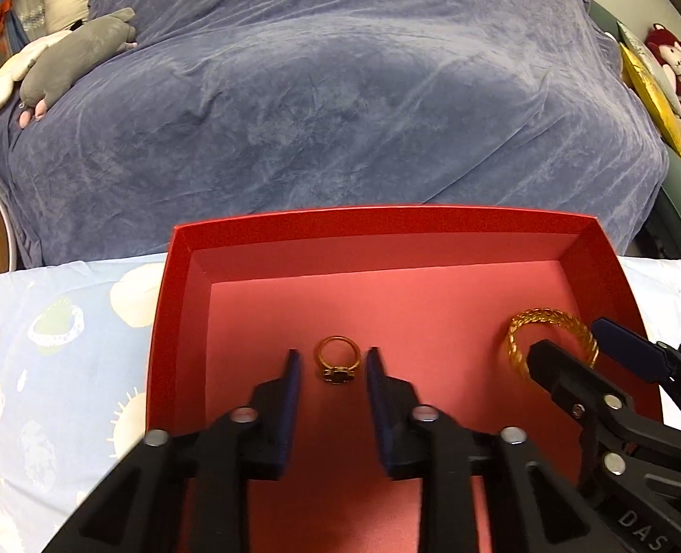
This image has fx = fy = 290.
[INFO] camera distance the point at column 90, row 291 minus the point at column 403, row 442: 8.2 cm.
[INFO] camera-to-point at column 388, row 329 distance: 14.7 cm.
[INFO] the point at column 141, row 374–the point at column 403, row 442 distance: 13.9 cm.
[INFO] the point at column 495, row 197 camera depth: 58.5 cm.
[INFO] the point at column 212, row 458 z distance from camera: 5.6 cm.
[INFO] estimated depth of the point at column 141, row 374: 12.8 cm.
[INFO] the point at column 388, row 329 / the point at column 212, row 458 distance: 10.8 cm.
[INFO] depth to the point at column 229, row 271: 15.3 cm.
